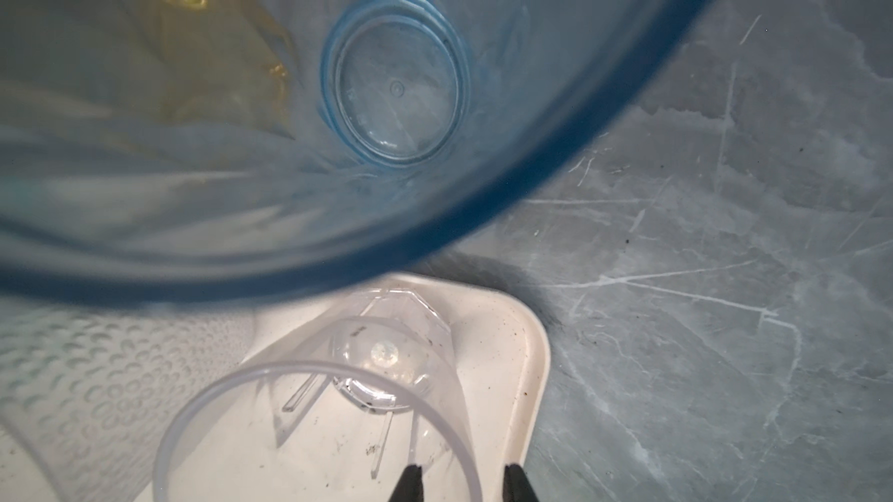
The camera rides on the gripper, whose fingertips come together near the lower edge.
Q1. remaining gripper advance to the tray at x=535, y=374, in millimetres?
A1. 74 millimetres.

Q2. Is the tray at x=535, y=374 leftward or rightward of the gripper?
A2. Right.

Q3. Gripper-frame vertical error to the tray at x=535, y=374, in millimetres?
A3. Down by 26 millimetres.

